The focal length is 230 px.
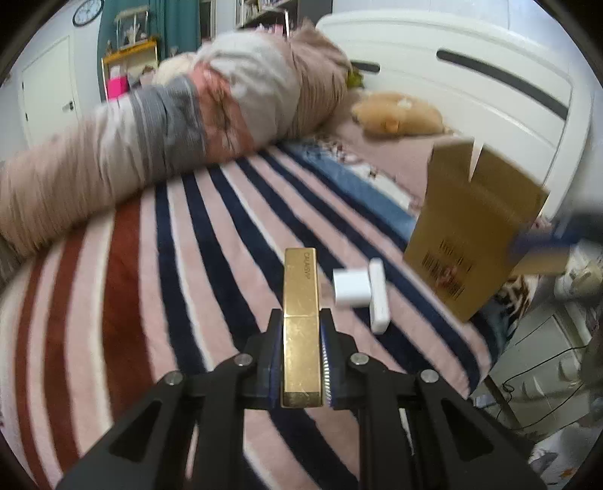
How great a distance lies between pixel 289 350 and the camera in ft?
0.31

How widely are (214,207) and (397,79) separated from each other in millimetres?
912

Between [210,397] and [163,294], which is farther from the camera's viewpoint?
[163,294]

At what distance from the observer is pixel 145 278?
0.913 feet

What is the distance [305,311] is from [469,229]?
0.20 metres

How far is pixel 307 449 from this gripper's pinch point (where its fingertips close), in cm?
14.3

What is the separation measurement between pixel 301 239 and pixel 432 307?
21.3 cm

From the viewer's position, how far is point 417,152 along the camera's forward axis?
0.44m

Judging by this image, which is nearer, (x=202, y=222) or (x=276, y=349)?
(x=276, y=349)

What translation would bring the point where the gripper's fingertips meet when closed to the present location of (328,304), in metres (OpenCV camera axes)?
(0.033, 0.024, 0.139)

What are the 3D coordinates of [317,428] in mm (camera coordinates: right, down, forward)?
(15, 160, 170)

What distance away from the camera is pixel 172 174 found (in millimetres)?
461

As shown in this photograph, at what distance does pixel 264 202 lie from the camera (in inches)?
16.31

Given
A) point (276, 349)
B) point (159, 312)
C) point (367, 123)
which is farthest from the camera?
point (367, 123)

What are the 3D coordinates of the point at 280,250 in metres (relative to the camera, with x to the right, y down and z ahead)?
(-0.028, -0.007, 0.326)

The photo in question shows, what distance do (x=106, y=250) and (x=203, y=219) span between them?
20.3cm

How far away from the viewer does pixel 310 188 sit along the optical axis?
0.45m

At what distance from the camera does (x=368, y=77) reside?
32.23 inches

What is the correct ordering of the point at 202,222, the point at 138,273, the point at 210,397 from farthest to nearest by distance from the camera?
the point at 202,222 → the point at 138,273 → the point at 210,397

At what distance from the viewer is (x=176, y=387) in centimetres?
5.9

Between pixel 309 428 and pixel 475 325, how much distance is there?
252mm

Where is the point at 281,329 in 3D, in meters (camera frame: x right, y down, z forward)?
(-0.009, 0.034, 0.102)

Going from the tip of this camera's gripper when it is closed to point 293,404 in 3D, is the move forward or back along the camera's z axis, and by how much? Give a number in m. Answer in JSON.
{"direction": "back", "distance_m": 0.049}

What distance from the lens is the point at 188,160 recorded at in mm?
456

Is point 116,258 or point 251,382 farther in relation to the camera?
point 116,258

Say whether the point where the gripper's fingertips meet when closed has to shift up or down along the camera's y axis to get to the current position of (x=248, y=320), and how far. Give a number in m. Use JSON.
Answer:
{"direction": "down", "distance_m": 0.038}

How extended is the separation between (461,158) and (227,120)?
491mm
